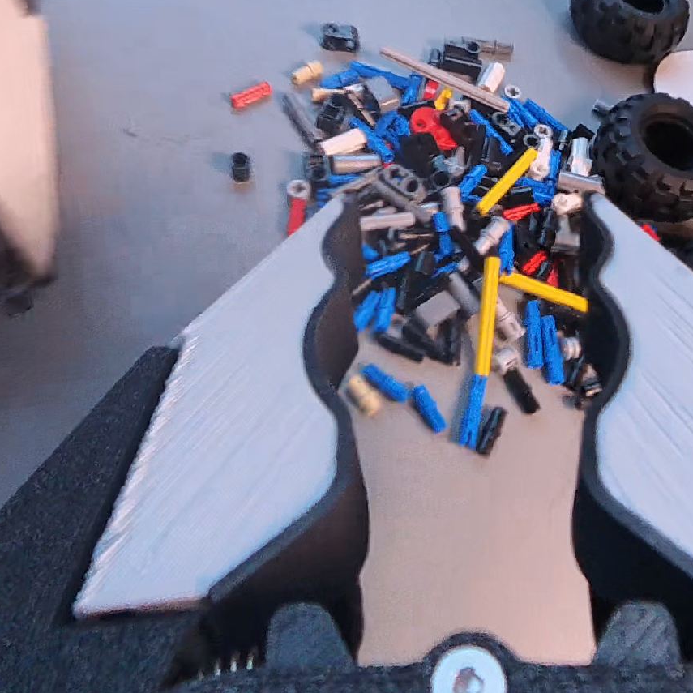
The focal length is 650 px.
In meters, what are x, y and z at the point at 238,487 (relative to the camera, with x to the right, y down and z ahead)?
(-0.011, 0.015, 0.078)

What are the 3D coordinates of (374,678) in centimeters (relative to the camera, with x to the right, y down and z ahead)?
(0.3, 2.6, 5.7)

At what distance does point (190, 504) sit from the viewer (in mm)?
78

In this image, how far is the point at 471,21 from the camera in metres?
0.275

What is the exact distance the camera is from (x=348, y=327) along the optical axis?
0.358 ft

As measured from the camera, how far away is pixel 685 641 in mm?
65

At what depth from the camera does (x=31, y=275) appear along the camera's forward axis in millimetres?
180

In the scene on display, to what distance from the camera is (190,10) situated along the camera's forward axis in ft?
0.849

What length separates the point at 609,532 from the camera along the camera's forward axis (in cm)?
7.0

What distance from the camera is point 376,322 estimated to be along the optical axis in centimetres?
21.1

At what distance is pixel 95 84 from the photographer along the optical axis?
0.241 m

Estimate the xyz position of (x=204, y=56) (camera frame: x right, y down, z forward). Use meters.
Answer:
(-0.051, -0.112, 0.251)
